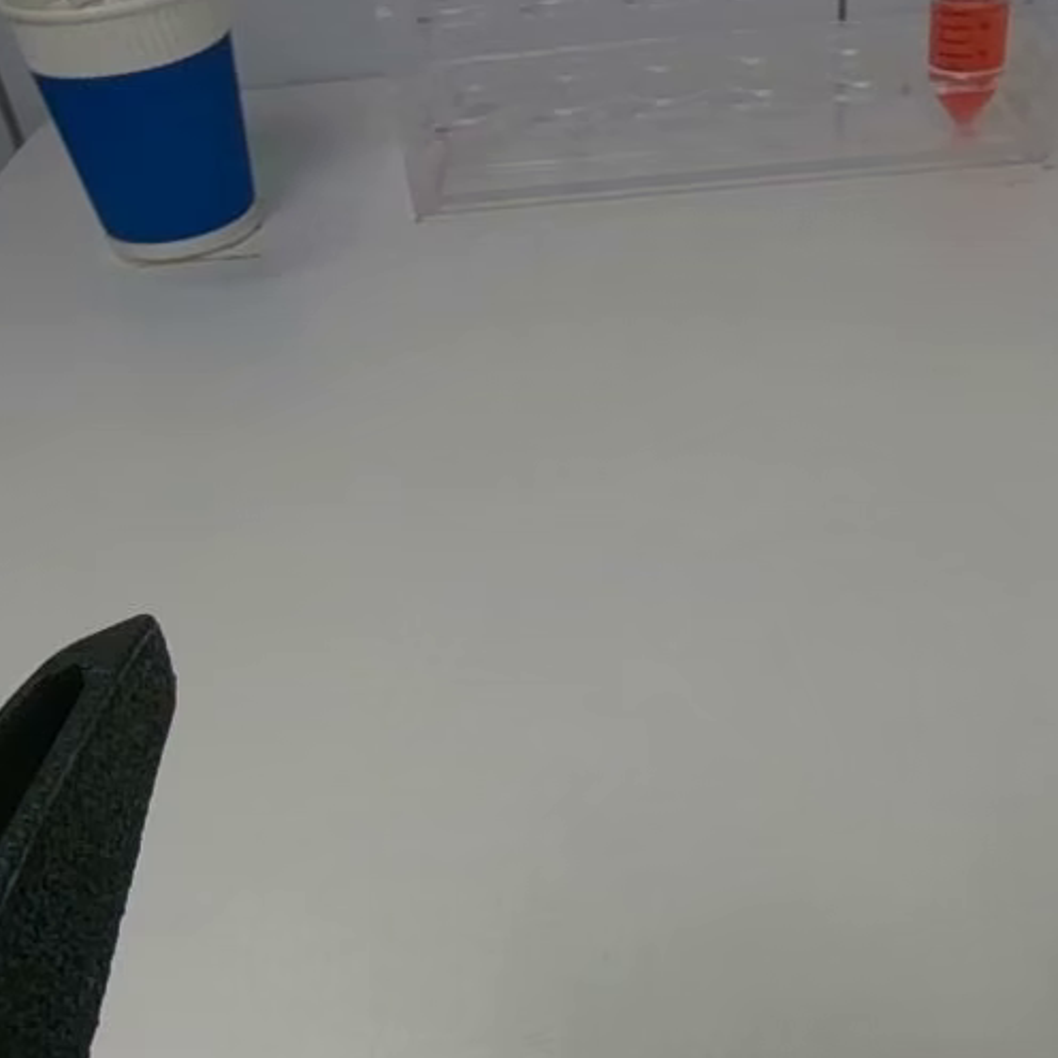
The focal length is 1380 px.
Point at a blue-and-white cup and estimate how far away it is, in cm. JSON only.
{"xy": [124, 56], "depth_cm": 46.2}
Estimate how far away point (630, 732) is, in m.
0.303
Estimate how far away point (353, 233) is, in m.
0.525
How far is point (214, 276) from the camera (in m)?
0.510
